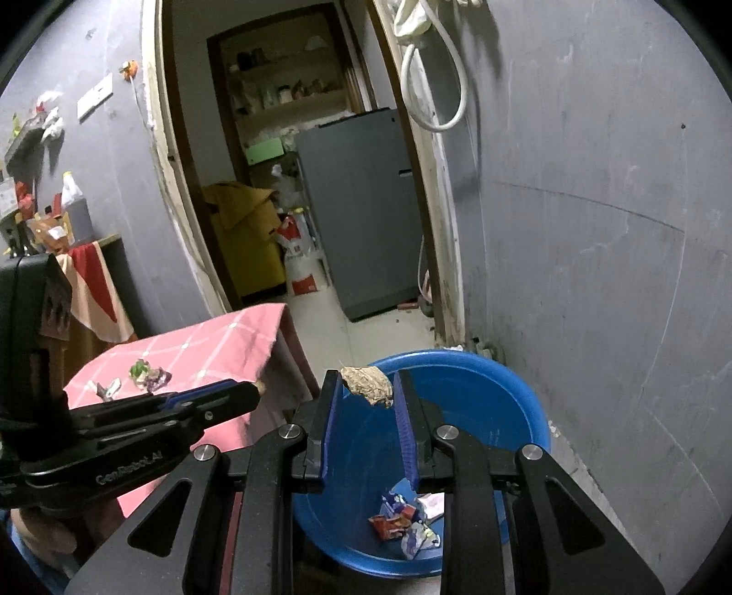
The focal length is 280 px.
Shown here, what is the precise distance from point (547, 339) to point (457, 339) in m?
0.391

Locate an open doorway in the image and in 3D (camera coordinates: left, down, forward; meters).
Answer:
(293, 182), at (0.417, -0.722, 1.526)

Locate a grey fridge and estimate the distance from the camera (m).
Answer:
(361, 206), 1.058 m

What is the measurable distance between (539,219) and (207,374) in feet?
2.137

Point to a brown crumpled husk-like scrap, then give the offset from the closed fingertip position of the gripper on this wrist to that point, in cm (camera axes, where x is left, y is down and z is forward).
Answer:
[368,384], offset (-0.2, 0.8, 2.2)

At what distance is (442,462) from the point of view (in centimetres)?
6.9

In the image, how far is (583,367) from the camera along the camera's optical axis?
0.455m

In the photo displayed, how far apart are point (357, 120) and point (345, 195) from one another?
1.017 feet

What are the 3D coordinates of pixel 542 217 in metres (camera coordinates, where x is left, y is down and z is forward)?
(-0.383, -0.185, 0.492)

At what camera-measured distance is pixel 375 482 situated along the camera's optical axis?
401 mm

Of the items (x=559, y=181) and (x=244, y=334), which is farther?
(x=559, y=181)

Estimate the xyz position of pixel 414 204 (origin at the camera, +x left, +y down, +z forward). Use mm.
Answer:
(-210, -412, 1096)

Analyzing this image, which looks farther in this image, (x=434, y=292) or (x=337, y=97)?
(x=337, y=97)

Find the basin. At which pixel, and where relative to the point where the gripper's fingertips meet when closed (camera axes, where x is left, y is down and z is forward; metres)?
(512, 403), offset (-0.161, 0.071, 0.132)

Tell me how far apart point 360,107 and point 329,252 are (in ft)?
3.946

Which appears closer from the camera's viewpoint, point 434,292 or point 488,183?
point 488,183

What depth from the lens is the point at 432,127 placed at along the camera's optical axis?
0.546 metres

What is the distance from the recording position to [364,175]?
1.012 meters

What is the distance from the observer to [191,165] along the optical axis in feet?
2.205

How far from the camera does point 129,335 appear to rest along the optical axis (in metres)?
0.567

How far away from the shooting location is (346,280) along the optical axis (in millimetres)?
1183
